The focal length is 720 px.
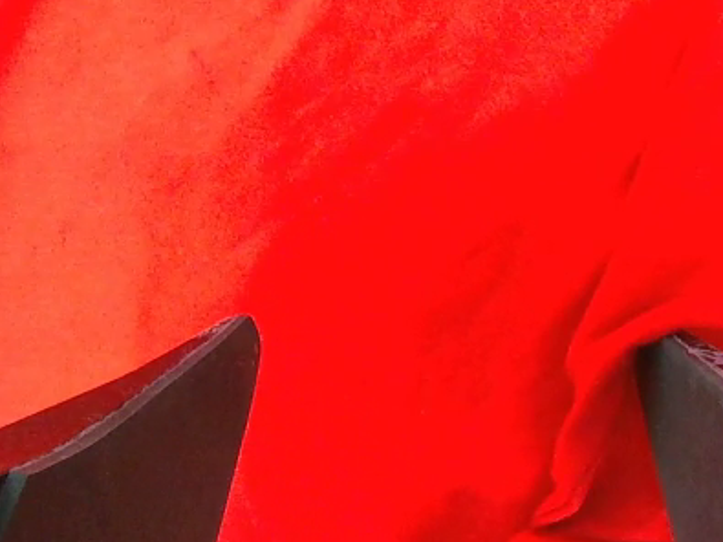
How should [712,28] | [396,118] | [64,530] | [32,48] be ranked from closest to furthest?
[64,530] < [712,28] < [396,118] < [32,48]

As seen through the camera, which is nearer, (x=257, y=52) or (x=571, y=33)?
(x=571, y=33)

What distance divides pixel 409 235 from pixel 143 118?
84mm

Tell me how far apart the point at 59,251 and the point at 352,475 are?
0.108 meters

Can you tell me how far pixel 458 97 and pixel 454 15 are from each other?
0.060ft

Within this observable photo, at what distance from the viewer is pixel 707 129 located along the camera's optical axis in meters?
0.132

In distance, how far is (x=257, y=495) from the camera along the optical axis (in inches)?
7.16

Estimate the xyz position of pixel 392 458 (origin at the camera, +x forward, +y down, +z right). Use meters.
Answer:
(0.165, 0.043, 0.007)

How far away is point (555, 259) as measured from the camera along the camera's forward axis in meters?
0.146

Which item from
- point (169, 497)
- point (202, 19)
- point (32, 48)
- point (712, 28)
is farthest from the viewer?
point (32, 48)

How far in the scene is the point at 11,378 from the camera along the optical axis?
225 millimetres

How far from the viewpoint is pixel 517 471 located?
0.152 m

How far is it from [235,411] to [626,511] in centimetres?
8.1

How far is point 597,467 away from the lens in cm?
14.4

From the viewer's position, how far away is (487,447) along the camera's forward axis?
15.4 centimetres

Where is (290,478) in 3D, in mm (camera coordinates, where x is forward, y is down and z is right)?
(177, 50, -17)

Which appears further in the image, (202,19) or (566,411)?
(202,19)

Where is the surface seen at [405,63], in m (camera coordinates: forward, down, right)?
(0.164, -0.048, 0.010)

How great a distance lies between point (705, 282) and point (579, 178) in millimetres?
33

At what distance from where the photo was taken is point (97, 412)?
0.098 m

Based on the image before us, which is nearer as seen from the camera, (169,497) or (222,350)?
(169,497)

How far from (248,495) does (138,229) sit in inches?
2.99

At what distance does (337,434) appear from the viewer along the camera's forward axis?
0.562ft
